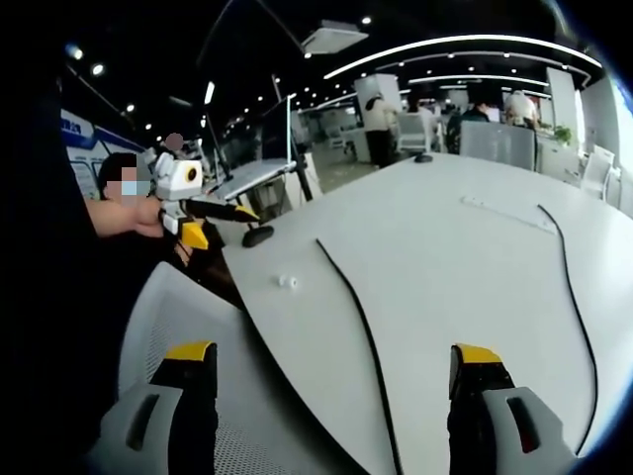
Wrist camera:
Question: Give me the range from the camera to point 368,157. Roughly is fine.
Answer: The depth is 389 cm.

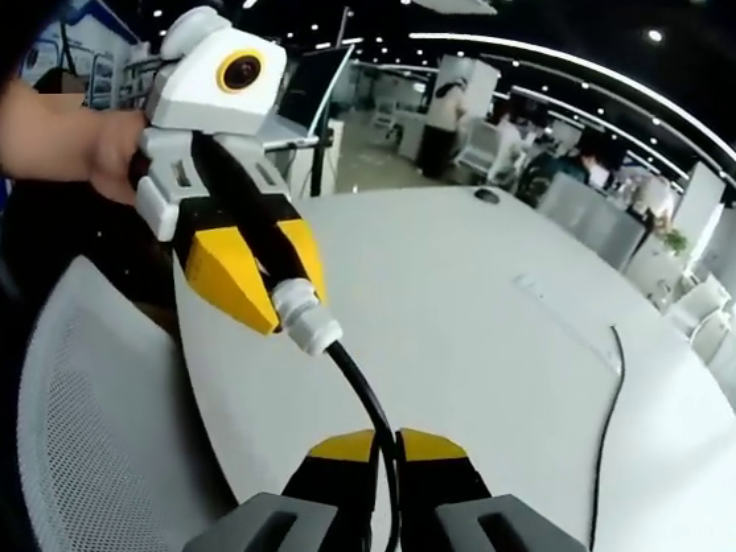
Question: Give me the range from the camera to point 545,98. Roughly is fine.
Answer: The depth is 372 cm.

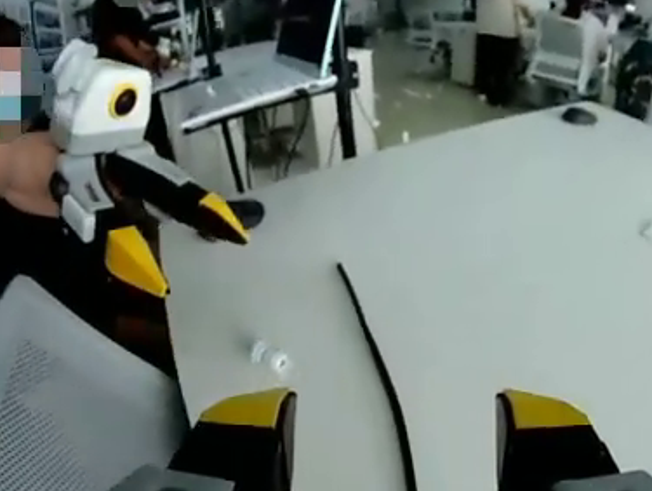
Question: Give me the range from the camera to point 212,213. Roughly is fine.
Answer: The depth is 25 cm.

